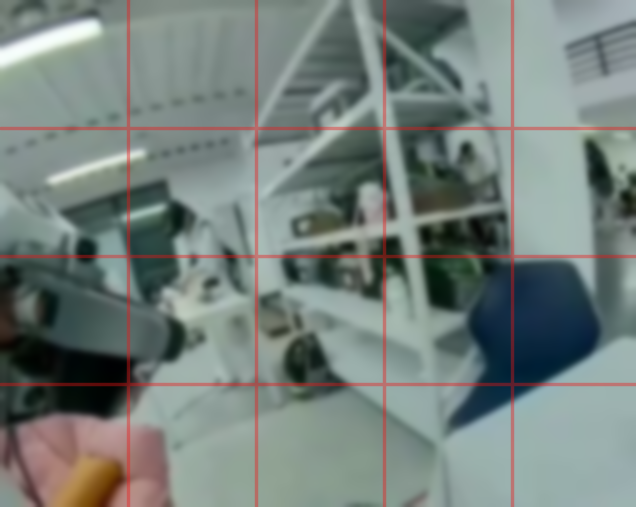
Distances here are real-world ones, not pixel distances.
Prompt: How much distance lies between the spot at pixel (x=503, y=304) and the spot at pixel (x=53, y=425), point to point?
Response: 1.72 m

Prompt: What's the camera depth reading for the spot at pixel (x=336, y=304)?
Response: 2.05 m

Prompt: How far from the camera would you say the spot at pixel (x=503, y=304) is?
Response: 1.10 m

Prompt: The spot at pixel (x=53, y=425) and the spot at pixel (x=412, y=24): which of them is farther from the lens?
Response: the spot at pixel (x=412, y=24)

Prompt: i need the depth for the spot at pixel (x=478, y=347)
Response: 1.22 m

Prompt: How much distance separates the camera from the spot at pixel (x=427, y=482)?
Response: 1.18 m

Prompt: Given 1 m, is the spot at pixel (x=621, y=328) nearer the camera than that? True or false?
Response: false

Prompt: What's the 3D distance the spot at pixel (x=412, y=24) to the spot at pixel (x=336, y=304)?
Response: 1.49 m

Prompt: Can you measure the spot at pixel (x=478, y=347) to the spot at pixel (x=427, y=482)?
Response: 0.62 m

